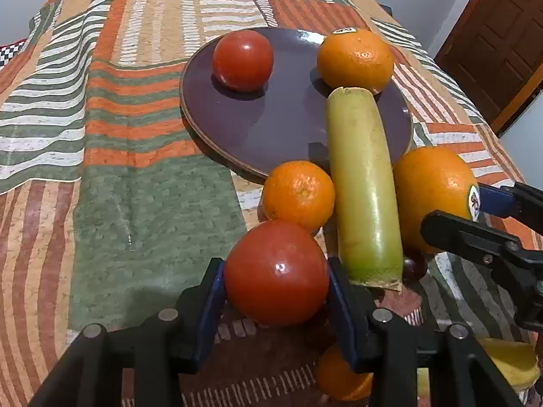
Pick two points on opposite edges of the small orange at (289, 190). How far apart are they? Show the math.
Real size ≈ 3.5 cm
Edge pixels: (264, 183), (334, 204)
Apparent size = sqrt((334 - 264)^2 + (204 - 183)^2) = 73 px
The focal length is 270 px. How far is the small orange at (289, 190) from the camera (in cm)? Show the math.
Distance = focal length * real size / apparent size = 270 * 3.5 / 73 = 12.9 cm
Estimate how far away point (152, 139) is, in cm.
16.5
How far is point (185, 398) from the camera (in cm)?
8.8
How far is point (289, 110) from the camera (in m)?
0.20
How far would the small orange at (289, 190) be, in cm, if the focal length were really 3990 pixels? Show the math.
Distance = focal length * real size / apparent size = 3990 * 3.5 / 73 = 191.3 cm
